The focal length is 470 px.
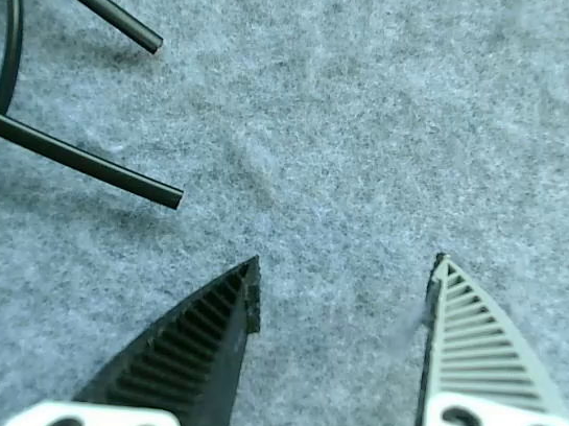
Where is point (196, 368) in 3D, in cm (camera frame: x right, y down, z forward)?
(-1.7, 2.9, 9.0)

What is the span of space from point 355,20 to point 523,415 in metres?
0.11

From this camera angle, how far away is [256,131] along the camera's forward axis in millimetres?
130

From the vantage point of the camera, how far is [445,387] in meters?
0.08

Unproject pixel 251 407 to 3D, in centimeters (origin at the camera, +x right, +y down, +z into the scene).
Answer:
(-0.9, 5.3, 12.9)

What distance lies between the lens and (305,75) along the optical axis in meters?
0.13

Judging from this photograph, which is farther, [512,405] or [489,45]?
[489,45]

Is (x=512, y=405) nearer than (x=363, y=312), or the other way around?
(x=512, y=405)

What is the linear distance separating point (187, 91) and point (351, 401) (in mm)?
96

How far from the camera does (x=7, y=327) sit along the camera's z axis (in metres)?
0.12

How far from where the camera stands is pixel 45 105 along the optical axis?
0.13 metres

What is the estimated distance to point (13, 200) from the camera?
0.12m

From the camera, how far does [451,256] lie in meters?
0.13

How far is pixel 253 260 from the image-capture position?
0.409 ft

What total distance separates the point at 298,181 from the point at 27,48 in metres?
0.08

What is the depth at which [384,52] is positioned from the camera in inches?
5.23

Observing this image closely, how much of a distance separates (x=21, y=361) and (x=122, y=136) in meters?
0.06

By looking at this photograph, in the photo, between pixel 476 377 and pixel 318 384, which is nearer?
pixel 476 377

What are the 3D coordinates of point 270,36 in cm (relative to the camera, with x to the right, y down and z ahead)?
(-0.4, -4.9, 13.0)

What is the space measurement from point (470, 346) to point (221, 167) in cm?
7.6

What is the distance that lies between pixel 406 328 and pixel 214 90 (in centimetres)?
8.5
